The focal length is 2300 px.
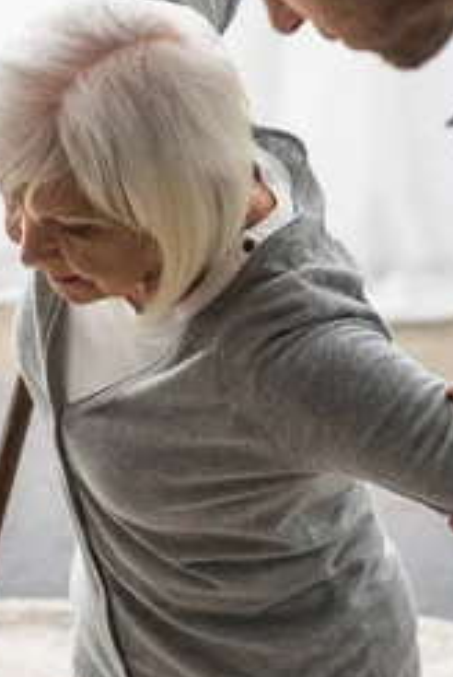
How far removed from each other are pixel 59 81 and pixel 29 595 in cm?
145

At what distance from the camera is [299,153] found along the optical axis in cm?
197

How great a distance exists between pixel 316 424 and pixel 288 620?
1.04 feet

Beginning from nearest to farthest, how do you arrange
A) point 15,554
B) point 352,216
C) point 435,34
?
1. point 435,34
2. point 15,554
3. point 352,216

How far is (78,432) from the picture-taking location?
1870 mm

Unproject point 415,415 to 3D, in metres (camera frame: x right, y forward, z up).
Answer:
(0.13, 1.64, -0.06)

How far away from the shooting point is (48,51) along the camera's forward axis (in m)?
1.73

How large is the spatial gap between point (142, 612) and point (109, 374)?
0.24 meters

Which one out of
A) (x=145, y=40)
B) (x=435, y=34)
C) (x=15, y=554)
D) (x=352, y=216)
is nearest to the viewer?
(x=435, y=34)

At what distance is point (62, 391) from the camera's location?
190 centimetres

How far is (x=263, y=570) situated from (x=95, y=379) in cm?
22

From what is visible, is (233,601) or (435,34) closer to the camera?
(435,34)

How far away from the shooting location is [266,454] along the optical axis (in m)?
1.80

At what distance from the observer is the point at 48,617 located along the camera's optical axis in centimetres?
296

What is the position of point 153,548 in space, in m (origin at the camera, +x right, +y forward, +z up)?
(-0.06, 1.92, -0.18)

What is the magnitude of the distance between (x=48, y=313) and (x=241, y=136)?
27 centimetres

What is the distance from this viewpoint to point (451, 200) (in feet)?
13.0

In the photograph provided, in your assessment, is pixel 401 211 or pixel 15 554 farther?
pixel 401 211

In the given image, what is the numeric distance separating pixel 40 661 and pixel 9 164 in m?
1.25

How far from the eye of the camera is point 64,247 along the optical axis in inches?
69.4

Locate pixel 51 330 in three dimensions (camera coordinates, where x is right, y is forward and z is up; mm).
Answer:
(-146, 1910, 7)

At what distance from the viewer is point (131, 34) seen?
173cm

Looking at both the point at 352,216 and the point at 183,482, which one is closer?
the point at 183,482
